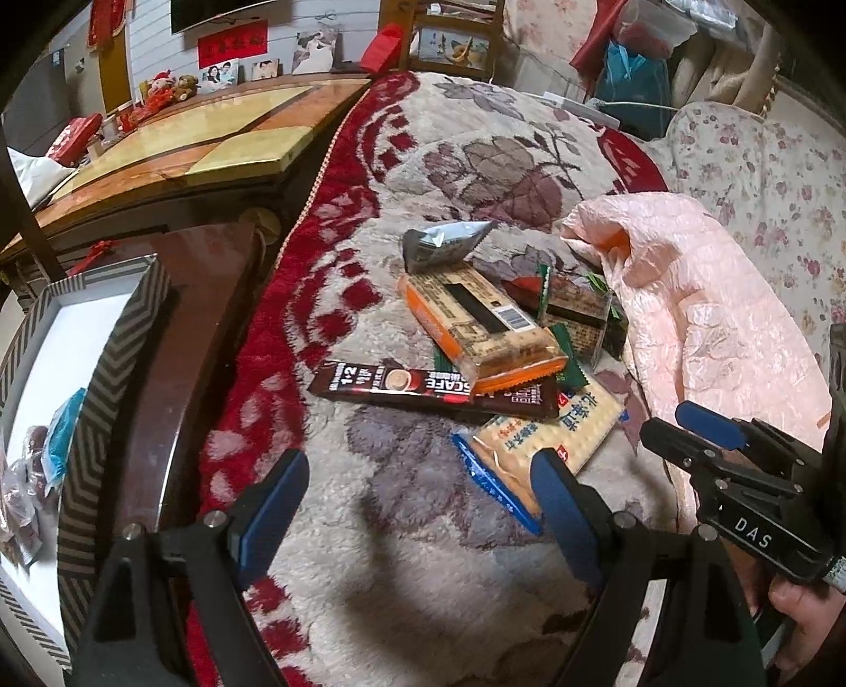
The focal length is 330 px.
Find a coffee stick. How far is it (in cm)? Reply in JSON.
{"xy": [423, 386], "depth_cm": 18.3}
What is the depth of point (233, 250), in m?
0.247
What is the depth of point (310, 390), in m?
0.195
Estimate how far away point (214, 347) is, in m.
0.196
